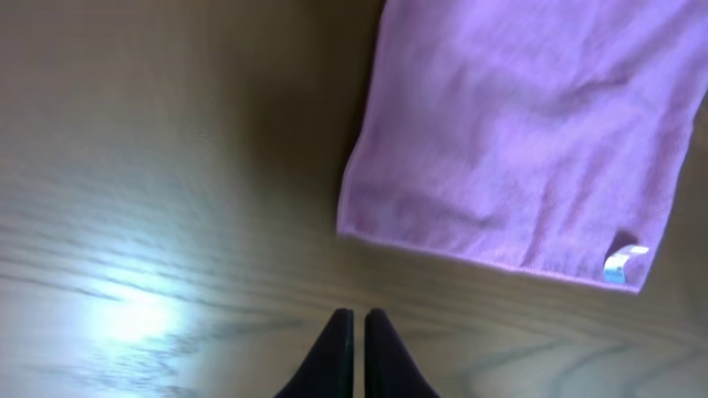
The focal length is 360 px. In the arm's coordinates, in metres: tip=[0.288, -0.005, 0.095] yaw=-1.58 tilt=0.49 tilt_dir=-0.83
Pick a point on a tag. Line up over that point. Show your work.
Tag: pixel (633, 250)
Going straight down, the gripper lands at: (282, 235)
Offset right in the image ≈ 0.270 m
Offset up in the image ≈ -0.028 m
Image right, in the arm's axes = (cos(yaw), sin(yaw)) = (cos(-1.58), sin(-1.58)) = (-0.009, -1.000)
Image up, in the arm's axes = (-sin(yaw), cos(yaw)) = (1.000, -0.009)
Move = offset right · image right + offset up · image up = 0.270 · (-0.009, -1.000) + (-0.028) · (1.000, -0.009) = (-0.030, -0.270) m
Target = tip + move = (0.288, -0.005) + (-0.030, -0.270) = (0.258, -0.275) m
Distance to move = √((-0.030)² + (-0.270)²) = 0.272 m
Lined up before moving (within 0.02 m)? 0.272 ≥ 0.02, so no
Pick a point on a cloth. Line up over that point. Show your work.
Cloth: pixel (537, 93)
Going straight down, the gripper lands at: (282, 235)
Offset right in the image ≈ 0.170 m
Offset up in the image ≈ 0.087 m
Image right, in the arm's axes = (cos(yaw), sin(yaw)) = (cos(-1.58), sin(-1.58)) = (-0.009, -1.000)
Image up, in the arm's axes = (-sin(yaw), cos(yaw)) = (1.000, -0.009)
Move = offset right · image right + offset up · image up = 0.170 · (-0.009, -1.000) + 0.087 · (1.000, -0.009) = (0.085, -0.171) m
Target = tip + move = (0.288, -0.005) + (0.085, -0.171) = (0.373, -0.176) m
Distance to move = √(0.085² + (-0.171)²) = 0.191 m
Lined up before moving (within 0.02 m)? 0.191 ≥ 0.02, so no
